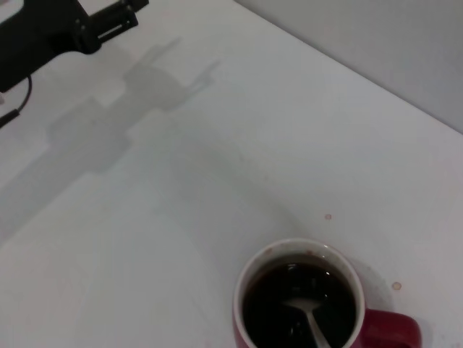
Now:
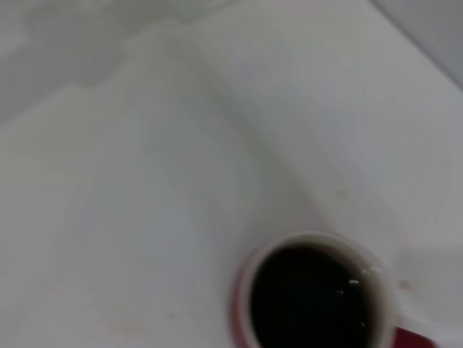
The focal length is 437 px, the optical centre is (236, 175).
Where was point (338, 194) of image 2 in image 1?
[317, 216]
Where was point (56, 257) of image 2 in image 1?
[81, 315]
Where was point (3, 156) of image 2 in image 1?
[31, 239]
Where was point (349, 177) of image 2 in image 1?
[325, 200]
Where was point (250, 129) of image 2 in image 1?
[233, 177]
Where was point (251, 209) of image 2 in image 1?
[243, 243]
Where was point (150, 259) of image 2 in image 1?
[161, 303]
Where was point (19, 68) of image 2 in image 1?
[39, 167]
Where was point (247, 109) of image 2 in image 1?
[228, 162]
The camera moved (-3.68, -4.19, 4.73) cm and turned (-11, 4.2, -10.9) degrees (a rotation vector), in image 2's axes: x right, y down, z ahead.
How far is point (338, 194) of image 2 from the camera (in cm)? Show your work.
In image 1: (317, 216)
Lens distortion: small
Corrected for the turn = (317, 216) rotated by (11, -4.2, 10.9) degrees = (283, 144)
Parallax in x = 283 - 338 = -55 px
Pixels from centre = 283 - 236 = 47 px
Depth = (focal length * move right - pixels from centre * move ahead) / parallax = (437 * (-3.68) - 47 * 4.73) / (-55) = (-1608.16 - 222.31) / (-55) = -1830.47 / (-55) = 33.3 cm
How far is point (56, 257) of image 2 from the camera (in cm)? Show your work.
In image 1: (81, 315)
Lens distortion: small
Corrected for the turn = (81, 315) rotated by (11, -4.2, 10.9) degrees = (34, 196)
Parallax in y = 196 - 257 = -61 px
Pixels from centre = 196 - 175 = 21 px
Depth = (focal length * move down - pixels from centre * move ahead) / parallax = (437 * (-4.19) - 21 * 4.73) / (-61) = (-1831.03 - 99.33) / (-61) = -1930.36 / (-61) = 31.6 cm
